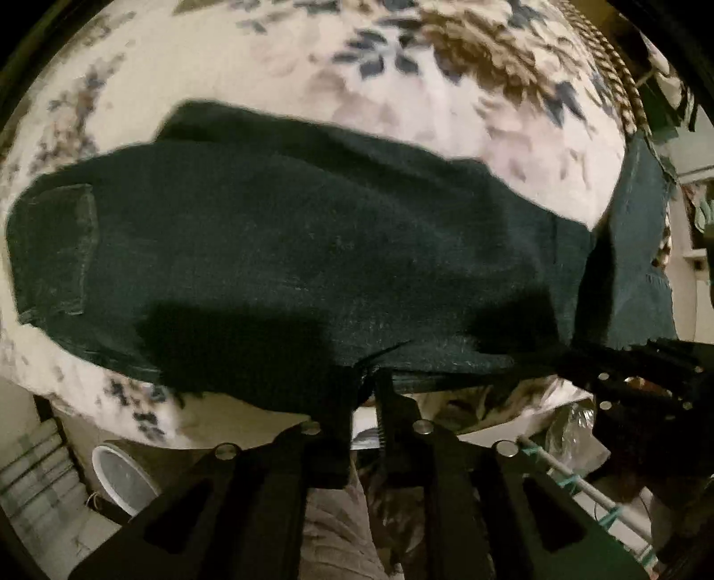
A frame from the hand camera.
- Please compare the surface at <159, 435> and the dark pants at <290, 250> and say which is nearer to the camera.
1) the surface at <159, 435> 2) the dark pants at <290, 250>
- 2) the dark pants at <290, 250>
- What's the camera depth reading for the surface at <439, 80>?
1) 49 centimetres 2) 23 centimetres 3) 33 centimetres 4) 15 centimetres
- 4) 15 centimetres
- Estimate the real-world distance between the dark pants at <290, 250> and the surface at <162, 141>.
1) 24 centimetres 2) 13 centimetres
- 2) 13 centimetres
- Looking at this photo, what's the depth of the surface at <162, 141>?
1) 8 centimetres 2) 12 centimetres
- 2) 12 centimetres
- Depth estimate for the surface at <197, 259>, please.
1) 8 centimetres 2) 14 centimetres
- 2) 14 centimetres
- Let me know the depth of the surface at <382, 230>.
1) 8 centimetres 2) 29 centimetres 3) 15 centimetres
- 3) 15 centimetres
